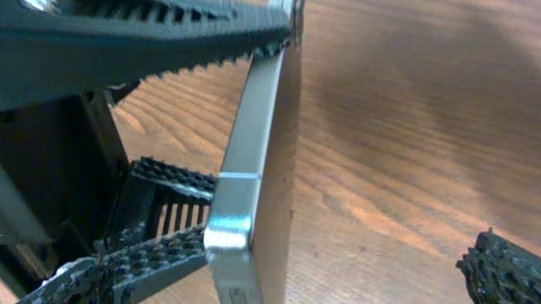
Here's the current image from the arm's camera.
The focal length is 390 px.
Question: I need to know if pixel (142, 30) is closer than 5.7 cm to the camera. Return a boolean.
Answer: False

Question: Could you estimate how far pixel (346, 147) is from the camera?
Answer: 33.3 cm.

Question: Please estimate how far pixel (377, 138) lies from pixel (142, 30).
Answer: 26.4 cm.

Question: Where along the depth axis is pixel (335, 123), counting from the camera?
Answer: 34.7 cm.

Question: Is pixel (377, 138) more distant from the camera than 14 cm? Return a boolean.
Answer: True

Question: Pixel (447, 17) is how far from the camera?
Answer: 33.5 cm.

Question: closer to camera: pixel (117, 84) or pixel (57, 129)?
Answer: Pixel (117, 84).

